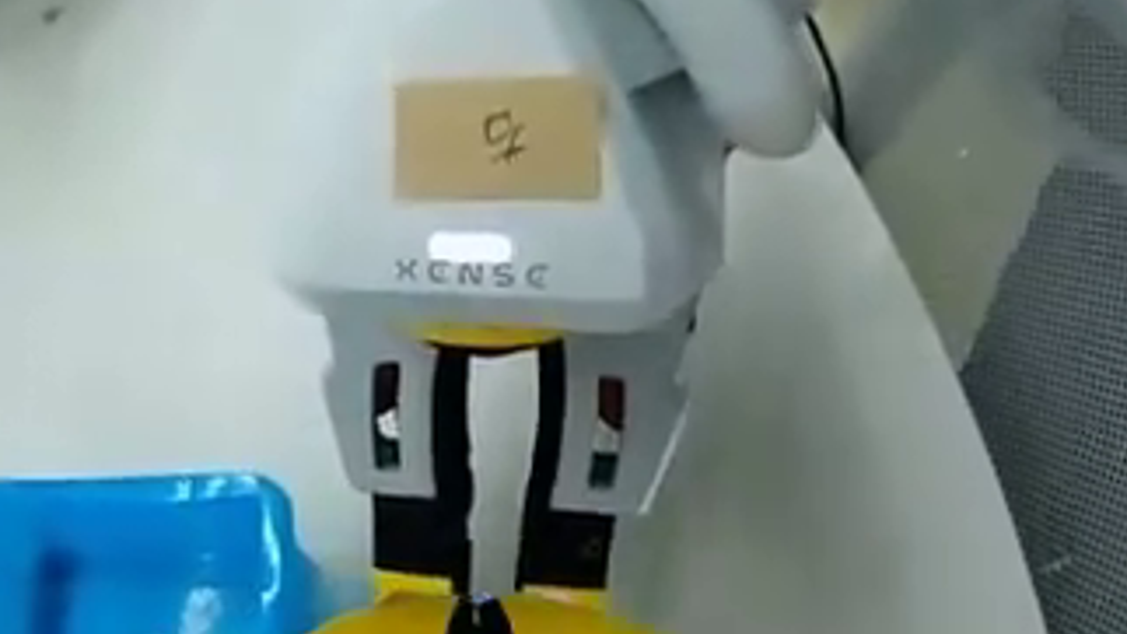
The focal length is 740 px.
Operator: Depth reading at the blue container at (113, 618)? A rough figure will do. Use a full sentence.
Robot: The blue container at (113, 618) lies at roughly 21 centimetres from the camera.
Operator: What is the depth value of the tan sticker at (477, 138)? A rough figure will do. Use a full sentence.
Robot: The camera is separated from the tan sticker at (477, 138) by 9 centimetres.
